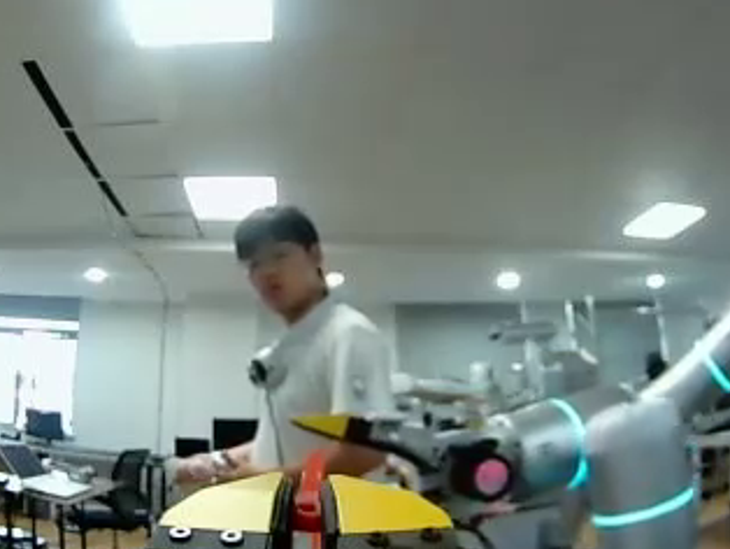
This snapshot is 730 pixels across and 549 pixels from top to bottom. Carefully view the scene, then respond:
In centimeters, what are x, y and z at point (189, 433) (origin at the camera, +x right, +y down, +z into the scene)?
(-176.1, 164.4, 462.3)

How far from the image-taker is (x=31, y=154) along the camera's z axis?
2.406m

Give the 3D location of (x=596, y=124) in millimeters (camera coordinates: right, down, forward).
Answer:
(1390, -872, 2605)

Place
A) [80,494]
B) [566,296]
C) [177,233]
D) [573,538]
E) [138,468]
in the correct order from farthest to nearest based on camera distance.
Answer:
[566,296], [177,233], [138,468], [573,538], [80,494]

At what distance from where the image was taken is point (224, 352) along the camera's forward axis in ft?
16.158

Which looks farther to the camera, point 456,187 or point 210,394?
point 210,394

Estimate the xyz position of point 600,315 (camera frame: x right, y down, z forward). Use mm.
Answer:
(2857, 494, 5462)

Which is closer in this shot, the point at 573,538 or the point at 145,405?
the point at 573,538

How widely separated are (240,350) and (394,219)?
7.437 ft

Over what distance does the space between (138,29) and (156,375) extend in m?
3.955

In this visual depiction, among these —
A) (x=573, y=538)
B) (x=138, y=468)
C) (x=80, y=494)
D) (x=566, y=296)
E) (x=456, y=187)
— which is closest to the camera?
(x=80, y=494)

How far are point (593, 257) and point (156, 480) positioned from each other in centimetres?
490.9

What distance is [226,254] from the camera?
4026mm

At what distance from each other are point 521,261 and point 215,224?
9.353 feet

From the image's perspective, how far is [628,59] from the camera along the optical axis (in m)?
2.039

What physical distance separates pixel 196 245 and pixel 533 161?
104.60 inches

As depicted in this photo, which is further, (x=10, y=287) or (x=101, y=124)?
(x=10, y=287)

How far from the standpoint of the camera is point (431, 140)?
273.7cm

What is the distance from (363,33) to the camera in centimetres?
190.5

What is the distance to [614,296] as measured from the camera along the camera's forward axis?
570.4cm

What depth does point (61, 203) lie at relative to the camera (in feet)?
10.080

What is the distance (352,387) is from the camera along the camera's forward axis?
89.4 centimetres

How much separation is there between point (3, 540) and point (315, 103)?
2.948 meters
